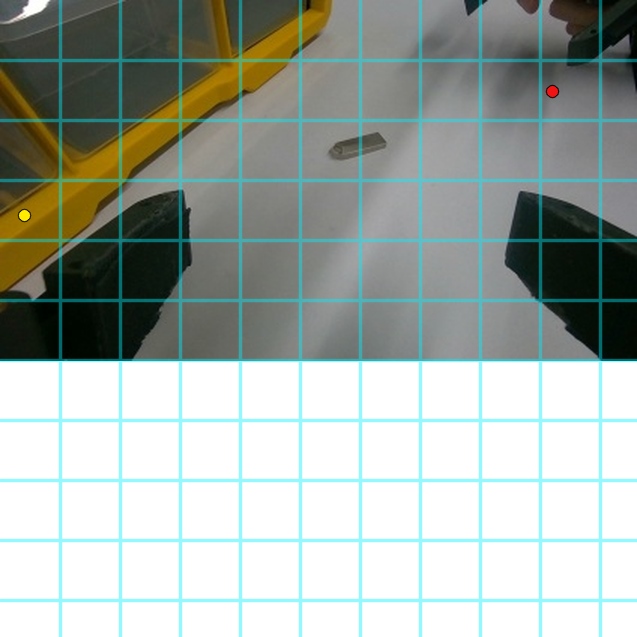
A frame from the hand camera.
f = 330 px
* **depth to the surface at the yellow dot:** 5.8 in.
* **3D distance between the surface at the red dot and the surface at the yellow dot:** 15.0 in.
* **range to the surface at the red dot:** 11.3 in.
